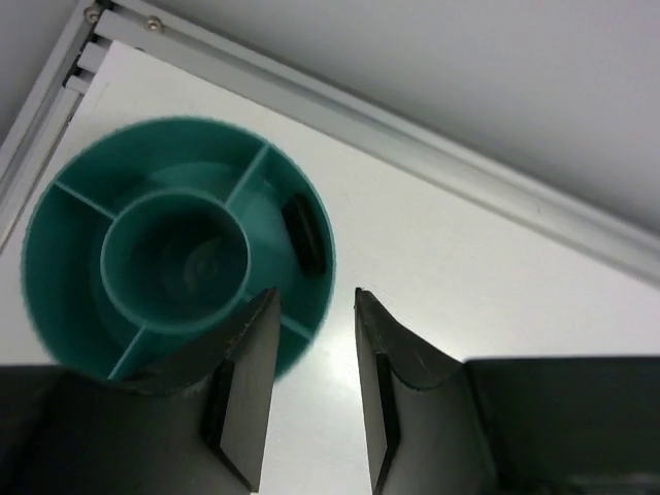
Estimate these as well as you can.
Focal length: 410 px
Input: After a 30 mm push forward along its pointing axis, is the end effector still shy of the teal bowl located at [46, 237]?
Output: Yes.
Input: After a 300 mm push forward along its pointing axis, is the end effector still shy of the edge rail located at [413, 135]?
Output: No.
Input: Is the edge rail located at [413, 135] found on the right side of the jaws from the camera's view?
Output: Yes.
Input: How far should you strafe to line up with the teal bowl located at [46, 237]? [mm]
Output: The TCP must translate sideways to align with the teal bowl located at [46, 237], by 135 mm left.
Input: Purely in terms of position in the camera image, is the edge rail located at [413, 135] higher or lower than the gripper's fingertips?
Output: The edge rail located at [413, 135] is higher in the camera image.
